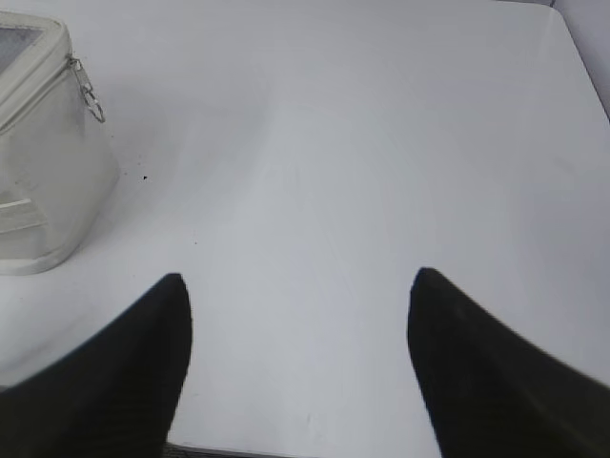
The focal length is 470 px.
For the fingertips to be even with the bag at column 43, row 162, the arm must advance 21 centimeters.
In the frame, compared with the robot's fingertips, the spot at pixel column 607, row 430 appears lower.
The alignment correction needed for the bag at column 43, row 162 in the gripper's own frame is 17 centimeters left and 3 centimeters down.
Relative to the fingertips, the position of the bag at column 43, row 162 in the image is higher.
